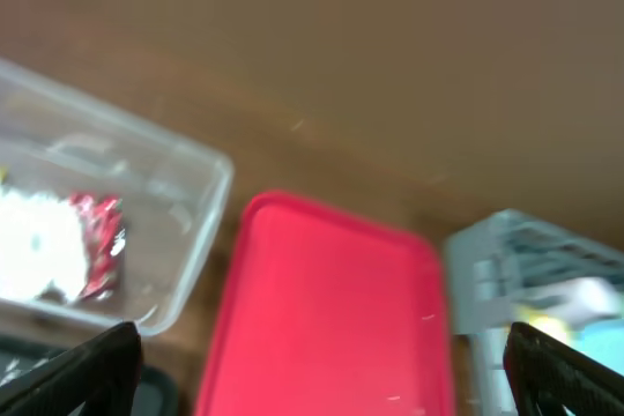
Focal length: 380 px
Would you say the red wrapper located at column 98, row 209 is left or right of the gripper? left
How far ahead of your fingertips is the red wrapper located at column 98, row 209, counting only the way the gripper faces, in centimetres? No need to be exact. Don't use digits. twenty-seven centimetres
